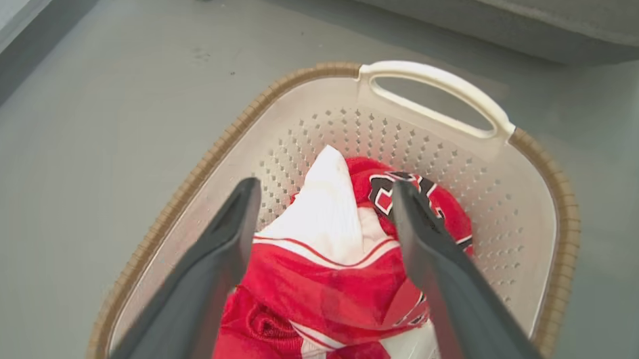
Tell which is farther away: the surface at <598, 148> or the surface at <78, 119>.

The surface at <78, 119>.

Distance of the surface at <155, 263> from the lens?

About 8.7 inches.

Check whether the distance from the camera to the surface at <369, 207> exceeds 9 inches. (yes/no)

Yes.

